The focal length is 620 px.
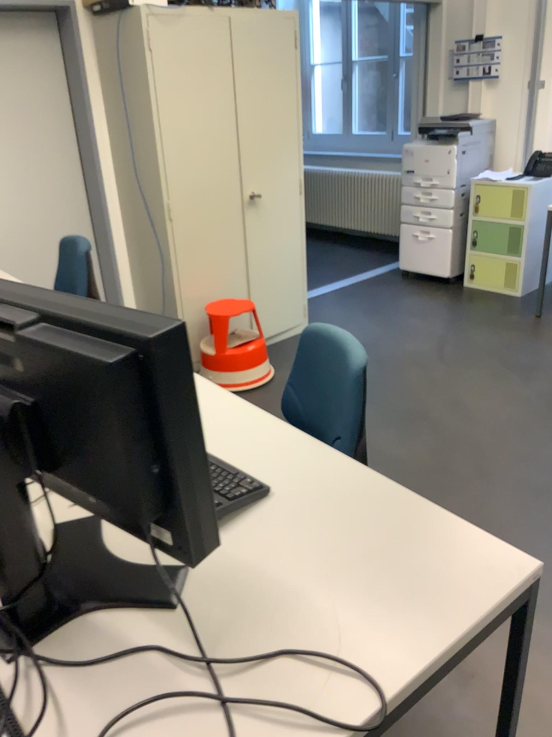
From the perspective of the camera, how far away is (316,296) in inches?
180

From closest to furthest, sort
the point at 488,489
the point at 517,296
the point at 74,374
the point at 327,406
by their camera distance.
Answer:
the point at 74,374 < the point at 327,406 < the point at 488,489 < the point at 517,296

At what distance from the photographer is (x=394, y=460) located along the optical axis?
8.75ft

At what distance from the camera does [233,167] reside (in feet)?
11.3

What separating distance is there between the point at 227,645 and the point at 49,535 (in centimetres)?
46

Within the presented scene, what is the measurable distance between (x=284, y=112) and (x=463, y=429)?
207cm

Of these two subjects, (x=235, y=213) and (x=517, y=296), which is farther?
(x=517, y=296)

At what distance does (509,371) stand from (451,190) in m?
1.80

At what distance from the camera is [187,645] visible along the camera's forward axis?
94 cm

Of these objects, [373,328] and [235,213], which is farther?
[373,328]

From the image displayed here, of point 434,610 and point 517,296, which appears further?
point 517,296

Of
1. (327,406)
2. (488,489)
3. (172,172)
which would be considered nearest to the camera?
(327,406)

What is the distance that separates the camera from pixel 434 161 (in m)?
4.71

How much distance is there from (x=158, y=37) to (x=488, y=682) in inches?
117

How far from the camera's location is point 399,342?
386 cm

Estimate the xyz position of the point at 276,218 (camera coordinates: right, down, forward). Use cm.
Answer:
(1, -86, 378)

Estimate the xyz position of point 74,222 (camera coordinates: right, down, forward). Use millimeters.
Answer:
(-1193, -826, 3691)

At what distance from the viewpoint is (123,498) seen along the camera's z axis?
0.83 meters

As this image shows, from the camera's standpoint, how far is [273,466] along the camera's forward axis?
1.37 meters

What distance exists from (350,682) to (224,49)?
10.3ft

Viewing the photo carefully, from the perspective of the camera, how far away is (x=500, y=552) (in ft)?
3.60

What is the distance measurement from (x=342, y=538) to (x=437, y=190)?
4067mm

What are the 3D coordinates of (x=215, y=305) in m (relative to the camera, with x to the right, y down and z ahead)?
(-0.32, -0.30, 3.39)
